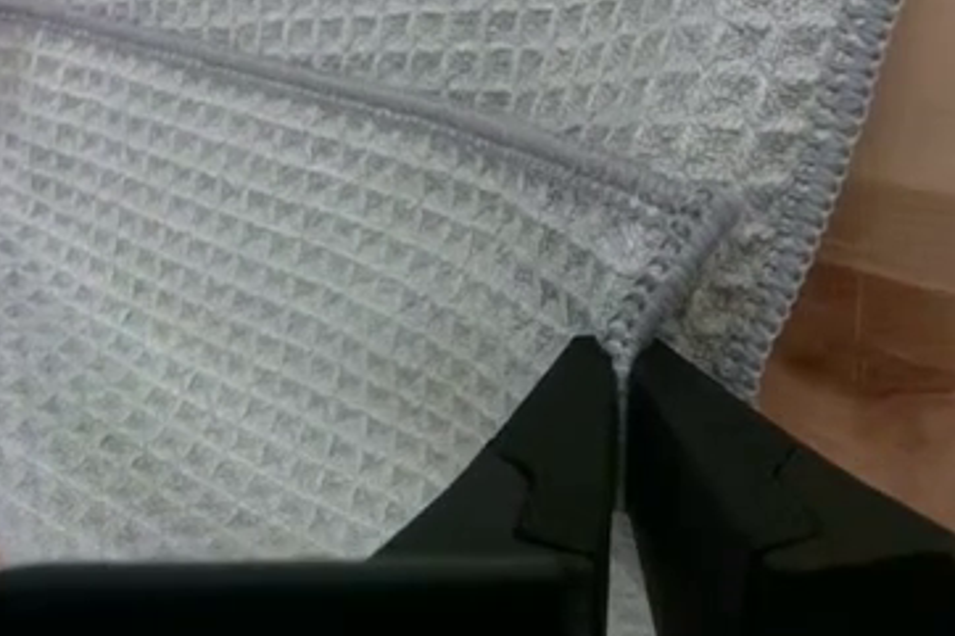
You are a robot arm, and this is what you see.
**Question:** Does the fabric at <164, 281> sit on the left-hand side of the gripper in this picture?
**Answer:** yes

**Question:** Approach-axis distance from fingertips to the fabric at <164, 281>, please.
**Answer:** 6.2 centimetres

